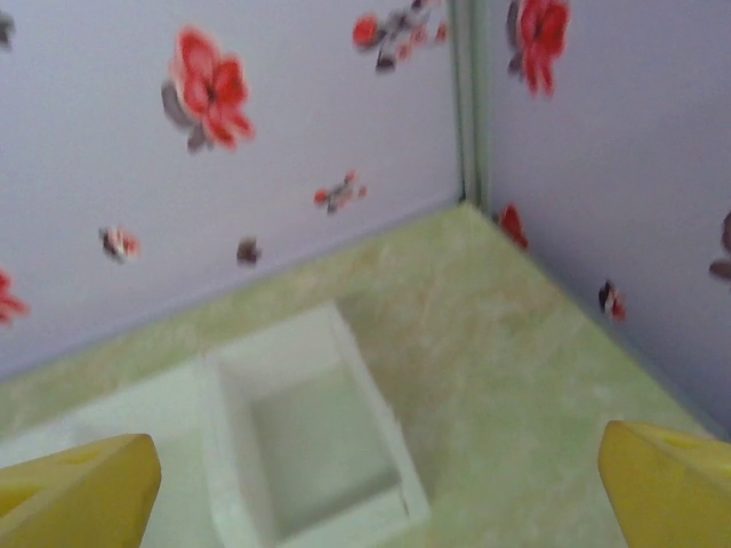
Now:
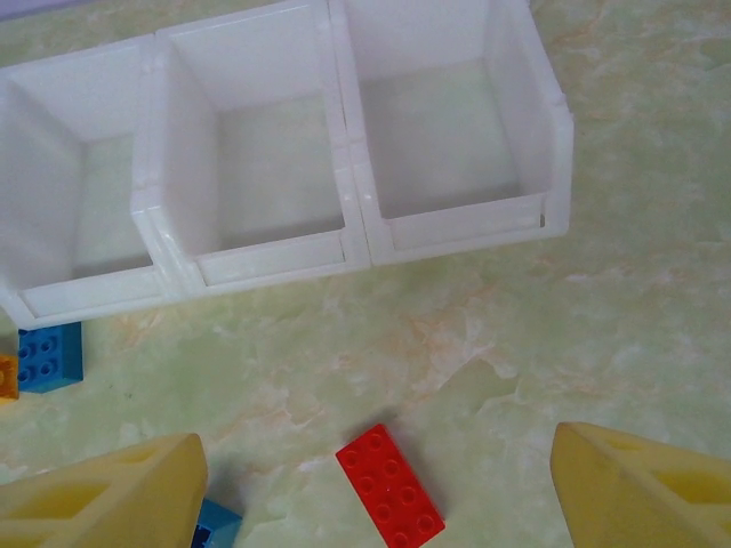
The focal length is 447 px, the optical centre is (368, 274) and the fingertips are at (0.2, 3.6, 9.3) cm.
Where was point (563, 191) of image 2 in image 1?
[413, 483]
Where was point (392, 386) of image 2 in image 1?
out of view
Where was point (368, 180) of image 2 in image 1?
[244, 522]
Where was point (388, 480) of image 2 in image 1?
out of view
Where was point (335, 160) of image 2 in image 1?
[213, 506]
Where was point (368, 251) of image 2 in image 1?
out of view
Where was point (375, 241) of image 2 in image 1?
out of view
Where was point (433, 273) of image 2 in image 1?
out of view
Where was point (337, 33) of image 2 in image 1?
[212, 386]
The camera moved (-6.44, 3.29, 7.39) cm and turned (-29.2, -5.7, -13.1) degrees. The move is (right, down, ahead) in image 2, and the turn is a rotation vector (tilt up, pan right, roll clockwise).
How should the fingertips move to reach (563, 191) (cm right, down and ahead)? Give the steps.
Match in image 1: (413, 483)
Lens distortion: small
With the camera's turn undone = (413, 483) rotated by (29.2, 5.7, 13.1) degrees = (433, 253)
Parallax in x = 433 − 563 = -130 px
Pixels from centre = 433 − 368 = 65 px
Depth = (focal length × move right − pixels from centre × move ahead) / parallax = (447 × (-6.44) − 65 × 7.39) / (-130) = (-2878.68 − 480.35) / (-130) = -3359.03 / (-130) = 25.8 cm
Right of the camera ≈ 11.4 cm
Down from the camera ≈ -4.9 cm
From the fingertips = (right, down, depth) − fingertips = (11.4, -4.9, 25.8) − (0.2, 3.6, 9.3) = (11.2, -8.5, 16.5) cm
Would the fingertips close on that exact spot? no
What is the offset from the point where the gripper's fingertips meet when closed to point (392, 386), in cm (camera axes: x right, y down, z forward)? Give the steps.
Match in image 1: out of view, so can't triangulate
Estimated depth ≈ 27.9 cm
Right of the camera = (x − centre x) × depth / focal length = (392 − 368) × 27.9 / 447 = 1.5 cm
Down from the camera = (y − centre y) × depth / focal length = (386 − 274) × 27.9 / 447 = 7.0 cm
From the fingertips = (right, down, depth) − fingertips = (1.5, 7.0, 27.9) − (0.2, 3.6, 9.3) = (1.3, 3.4, 18.6) cm
Would the fingertips close on that exact spot? no
